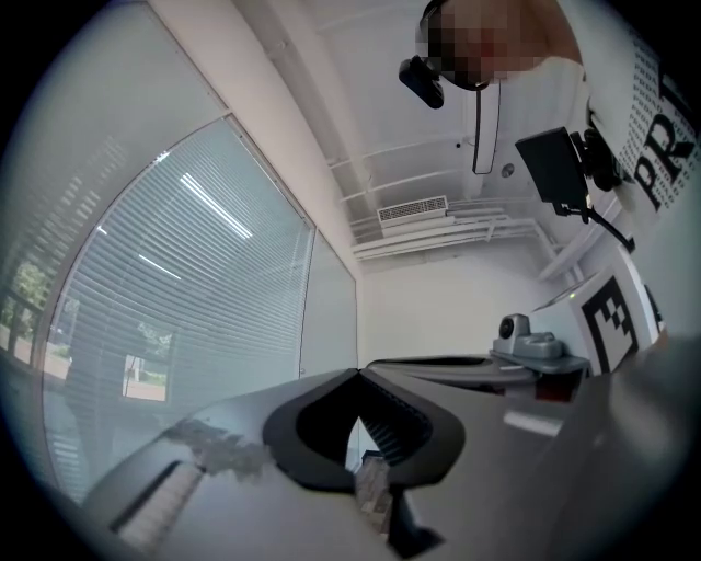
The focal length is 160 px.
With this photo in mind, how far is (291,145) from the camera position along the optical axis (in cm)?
122.5

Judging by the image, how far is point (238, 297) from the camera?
0.681 meters

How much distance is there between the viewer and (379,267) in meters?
2.781

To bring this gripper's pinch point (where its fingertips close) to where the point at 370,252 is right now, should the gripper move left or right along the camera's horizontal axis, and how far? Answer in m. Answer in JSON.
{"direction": "right", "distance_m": 0.280}

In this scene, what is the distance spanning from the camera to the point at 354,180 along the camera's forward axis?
2177 millimetres

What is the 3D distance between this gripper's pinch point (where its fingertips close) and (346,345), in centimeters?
181.8

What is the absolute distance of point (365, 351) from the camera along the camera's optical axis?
223.4cm

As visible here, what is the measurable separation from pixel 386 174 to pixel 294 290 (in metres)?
2.027

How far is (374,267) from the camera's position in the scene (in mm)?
2807

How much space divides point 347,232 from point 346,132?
4.395 feet

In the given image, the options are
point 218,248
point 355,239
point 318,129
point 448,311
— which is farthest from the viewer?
point 355,239

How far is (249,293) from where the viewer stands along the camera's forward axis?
2.452ft

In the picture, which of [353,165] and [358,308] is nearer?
[353,165]

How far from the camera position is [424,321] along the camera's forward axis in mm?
2194

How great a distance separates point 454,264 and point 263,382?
2.811 metres

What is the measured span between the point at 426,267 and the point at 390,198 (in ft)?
4.036

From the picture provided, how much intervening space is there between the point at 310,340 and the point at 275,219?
2.907 ft

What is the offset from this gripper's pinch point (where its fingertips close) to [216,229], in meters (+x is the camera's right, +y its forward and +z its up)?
(-0.614, 0.492, 0.285)

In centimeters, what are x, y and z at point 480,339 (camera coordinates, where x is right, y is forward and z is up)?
(174.7, 185.1, -78.9)

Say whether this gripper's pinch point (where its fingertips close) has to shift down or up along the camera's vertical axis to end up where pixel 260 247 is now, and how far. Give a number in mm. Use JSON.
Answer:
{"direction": "up", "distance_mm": 247}

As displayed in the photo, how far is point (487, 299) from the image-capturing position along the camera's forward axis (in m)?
2.024

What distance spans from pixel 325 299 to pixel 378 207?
1774 mm

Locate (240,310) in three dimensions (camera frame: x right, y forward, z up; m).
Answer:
(-0.519, 0.682, -0.137)

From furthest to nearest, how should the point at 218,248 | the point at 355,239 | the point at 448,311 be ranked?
the point at 355,239 → the point at 448,311 → the point at 218,248

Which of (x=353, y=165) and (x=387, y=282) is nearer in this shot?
(x=353, y=165)

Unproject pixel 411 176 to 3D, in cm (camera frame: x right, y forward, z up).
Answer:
(84.8, 205.5, 148.9)

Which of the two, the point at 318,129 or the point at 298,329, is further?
the point at 318,129
